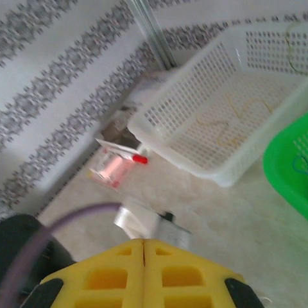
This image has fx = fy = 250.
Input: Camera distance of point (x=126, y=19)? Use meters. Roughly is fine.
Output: About 0.72 m.
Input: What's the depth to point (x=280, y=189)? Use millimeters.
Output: Estimated at 307 mm.
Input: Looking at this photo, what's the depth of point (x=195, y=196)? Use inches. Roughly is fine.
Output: 18 in, roughly.
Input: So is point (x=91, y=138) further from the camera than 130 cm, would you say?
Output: no
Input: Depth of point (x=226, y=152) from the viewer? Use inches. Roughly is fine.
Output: 19 in, roughly.
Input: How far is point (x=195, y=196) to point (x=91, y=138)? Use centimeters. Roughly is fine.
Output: approx 42 cm
